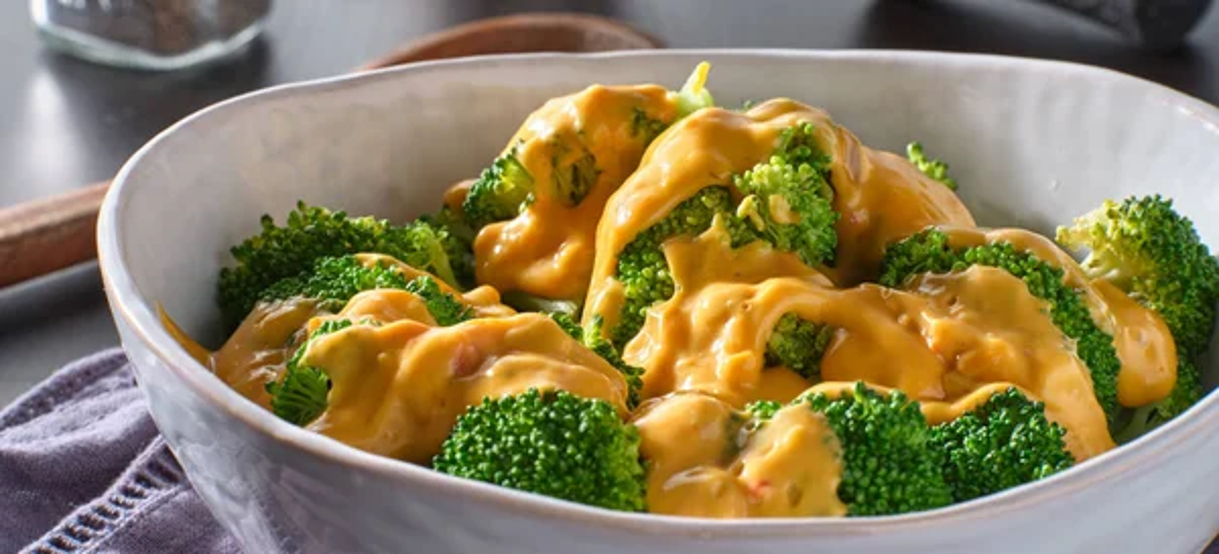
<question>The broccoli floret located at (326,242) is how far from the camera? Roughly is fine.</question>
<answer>44 cm</answer>
